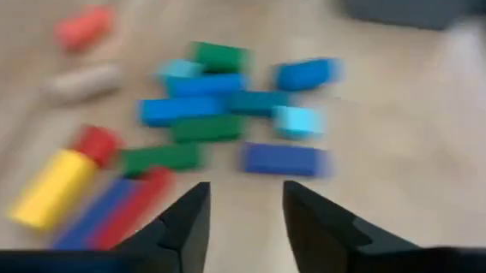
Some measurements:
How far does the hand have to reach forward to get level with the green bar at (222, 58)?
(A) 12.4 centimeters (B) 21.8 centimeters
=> B
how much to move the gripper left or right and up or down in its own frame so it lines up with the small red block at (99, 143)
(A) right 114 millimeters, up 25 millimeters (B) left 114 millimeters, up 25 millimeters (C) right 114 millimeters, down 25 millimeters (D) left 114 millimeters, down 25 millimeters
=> D
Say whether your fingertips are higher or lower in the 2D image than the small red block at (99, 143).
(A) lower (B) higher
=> A
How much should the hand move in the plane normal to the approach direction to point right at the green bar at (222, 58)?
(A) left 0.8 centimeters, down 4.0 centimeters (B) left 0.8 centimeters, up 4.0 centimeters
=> B
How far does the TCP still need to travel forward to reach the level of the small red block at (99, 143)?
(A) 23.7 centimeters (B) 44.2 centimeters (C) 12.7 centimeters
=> C
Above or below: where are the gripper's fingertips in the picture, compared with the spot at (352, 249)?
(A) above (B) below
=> A
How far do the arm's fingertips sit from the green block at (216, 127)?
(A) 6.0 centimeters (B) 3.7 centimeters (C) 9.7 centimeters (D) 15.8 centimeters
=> D
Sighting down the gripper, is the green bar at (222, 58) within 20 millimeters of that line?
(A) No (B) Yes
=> A
